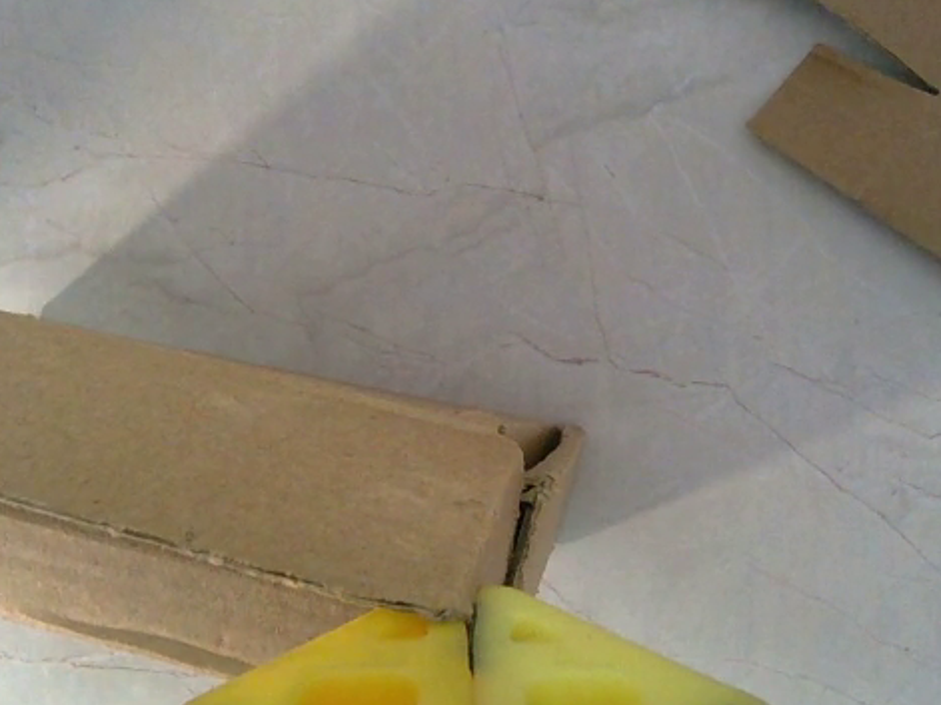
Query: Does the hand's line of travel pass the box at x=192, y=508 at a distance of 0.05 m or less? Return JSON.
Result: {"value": true}
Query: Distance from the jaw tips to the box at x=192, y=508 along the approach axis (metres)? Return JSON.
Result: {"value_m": 0.009}
